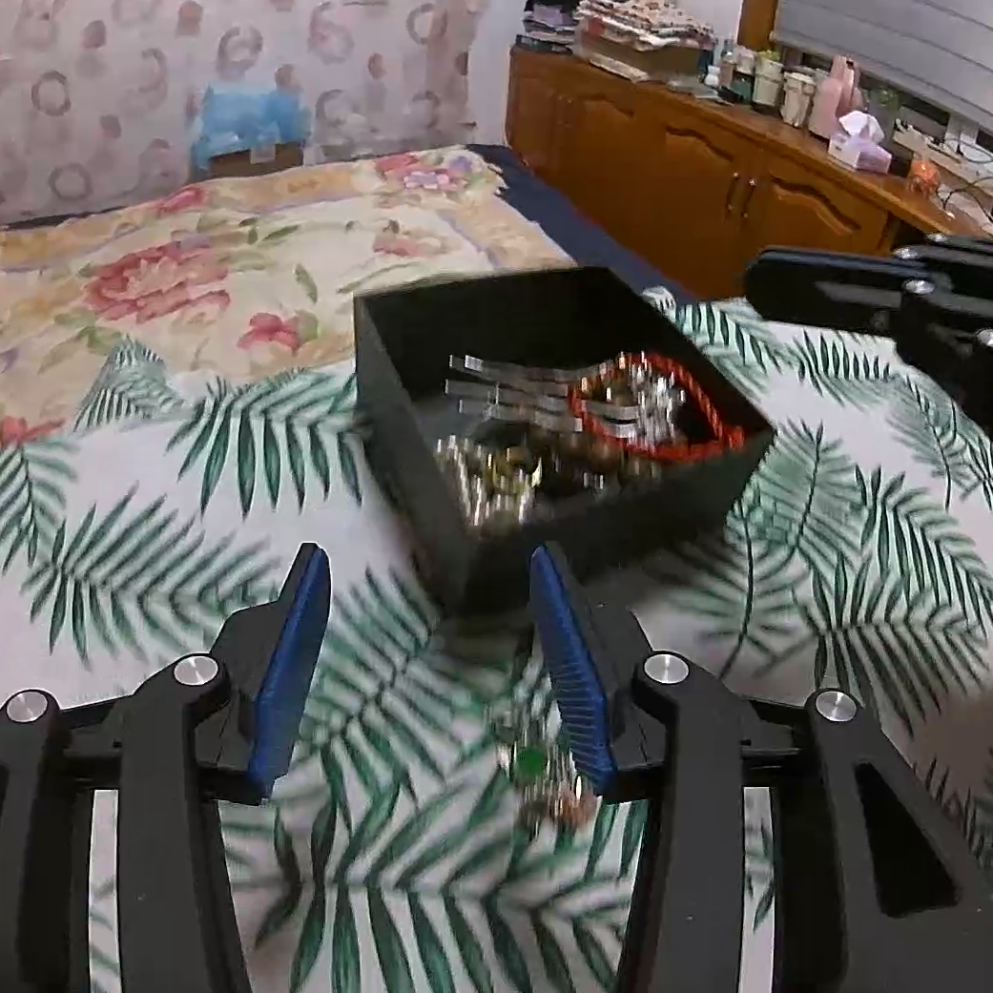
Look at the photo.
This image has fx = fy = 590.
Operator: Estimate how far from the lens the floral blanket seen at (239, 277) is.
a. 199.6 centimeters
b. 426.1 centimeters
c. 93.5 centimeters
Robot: c
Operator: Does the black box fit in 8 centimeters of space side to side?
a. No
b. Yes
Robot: a
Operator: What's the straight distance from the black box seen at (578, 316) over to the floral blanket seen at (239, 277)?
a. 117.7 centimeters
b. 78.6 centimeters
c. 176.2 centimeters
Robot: b
